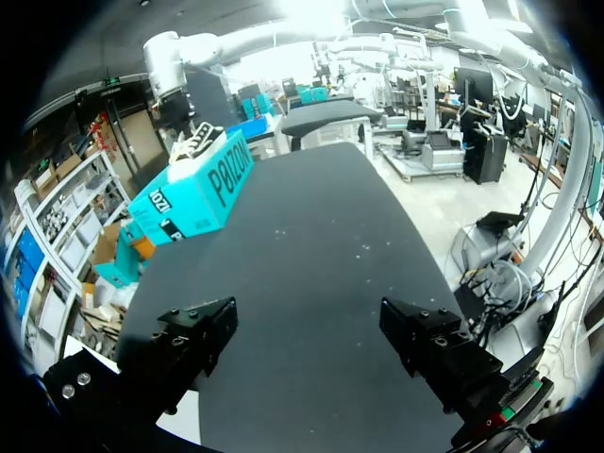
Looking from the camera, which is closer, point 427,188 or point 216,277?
point 216,277

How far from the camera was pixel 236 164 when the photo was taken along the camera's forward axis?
1.894 feet

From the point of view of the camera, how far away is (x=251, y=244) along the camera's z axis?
1.296 ft

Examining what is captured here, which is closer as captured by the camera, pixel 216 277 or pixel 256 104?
pixel 216 277

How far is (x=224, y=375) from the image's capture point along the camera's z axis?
8.15 inches

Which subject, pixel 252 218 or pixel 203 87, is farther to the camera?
pixel 203 87

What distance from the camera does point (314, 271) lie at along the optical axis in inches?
12.39

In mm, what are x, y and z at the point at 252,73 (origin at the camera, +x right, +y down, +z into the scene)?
(-1266, -3642, 3368)

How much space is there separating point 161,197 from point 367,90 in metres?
4.238

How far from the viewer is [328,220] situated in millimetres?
398

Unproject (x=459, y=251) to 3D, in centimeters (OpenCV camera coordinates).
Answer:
(80.5, 10.3, 83.6)

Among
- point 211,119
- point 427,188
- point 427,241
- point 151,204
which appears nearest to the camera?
point 151,204

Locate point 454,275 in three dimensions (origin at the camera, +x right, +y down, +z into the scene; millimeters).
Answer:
(786, 231, 843)

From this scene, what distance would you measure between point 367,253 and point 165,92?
0.594 meters

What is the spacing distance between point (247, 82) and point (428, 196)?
4471 mm

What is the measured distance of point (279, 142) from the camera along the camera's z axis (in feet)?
4.481

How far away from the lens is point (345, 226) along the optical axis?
37.6cm

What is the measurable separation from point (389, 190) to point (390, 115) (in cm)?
304.8

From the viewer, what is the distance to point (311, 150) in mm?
724

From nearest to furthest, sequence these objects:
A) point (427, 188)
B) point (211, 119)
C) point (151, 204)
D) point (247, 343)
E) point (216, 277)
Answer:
point (247, 343) → point (216, 277) → point (151, 204) → point (211, 119) → point (427, 188)

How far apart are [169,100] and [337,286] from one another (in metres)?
0.579

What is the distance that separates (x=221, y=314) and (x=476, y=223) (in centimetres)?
115.0

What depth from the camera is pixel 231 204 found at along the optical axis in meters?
0.521
